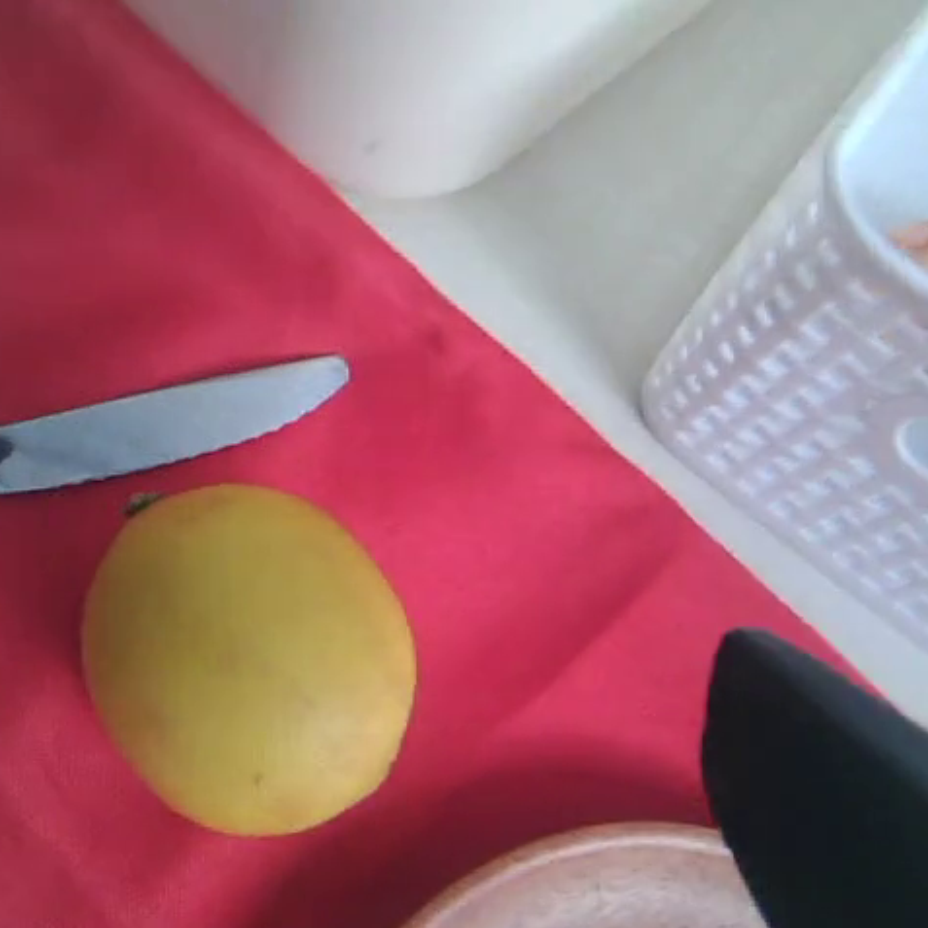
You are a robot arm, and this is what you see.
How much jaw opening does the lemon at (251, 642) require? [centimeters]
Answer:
5.1 centimeters
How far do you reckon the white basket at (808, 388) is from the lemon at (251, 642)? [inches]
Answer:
4.5 inches
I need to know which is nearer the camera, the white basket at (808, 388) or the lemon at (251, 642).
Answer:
The lemon
